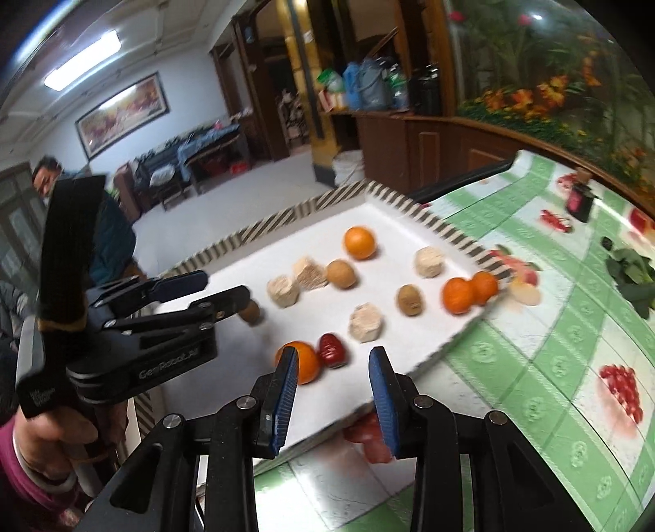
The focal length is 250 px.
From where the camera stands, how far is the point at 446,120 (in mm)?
1010

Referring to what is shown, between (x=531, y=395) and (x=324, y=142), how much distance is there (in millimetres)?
2280

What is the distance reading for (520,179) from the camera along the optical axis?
0.388 m

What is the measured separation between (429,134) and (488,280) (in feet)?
4.393

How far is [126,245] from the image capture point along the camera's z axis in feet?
3.528

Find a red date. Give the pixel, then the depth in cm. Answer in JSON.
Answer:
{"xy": [334, 351], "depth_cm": 18.0}

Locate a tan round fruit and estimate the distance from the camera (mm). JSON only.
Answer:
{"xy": [341, 273], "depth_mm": 229}

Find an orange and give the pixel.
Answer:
(302,362)

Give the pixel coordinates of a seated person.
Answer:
(102,229)

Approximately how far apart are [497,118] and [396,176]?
761mm

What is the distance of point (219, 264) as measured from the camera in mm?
276

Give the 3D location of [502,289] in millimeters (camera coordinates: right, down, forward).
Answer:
(143, -2, 174)

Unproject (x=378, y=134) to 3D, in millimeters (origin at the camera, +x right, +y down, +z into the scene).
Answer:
(302, -965, 1320)

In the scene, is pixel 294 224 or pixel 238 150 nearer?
pixel 294 224

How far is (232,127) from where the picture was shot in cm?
292.0

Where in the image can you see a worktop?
[545,348]

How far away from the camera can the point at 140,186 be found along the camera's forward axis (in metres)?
3.044

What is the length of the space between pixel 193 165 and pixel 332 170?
2.360 m

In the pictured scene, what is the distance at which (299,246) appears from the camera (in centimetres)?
29.3

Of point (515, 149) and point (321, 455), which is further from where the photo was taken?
point (515, 149)

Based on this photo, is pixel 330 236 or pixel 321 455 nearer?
pixel 321 455

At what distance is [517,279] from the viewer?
0.726 ft
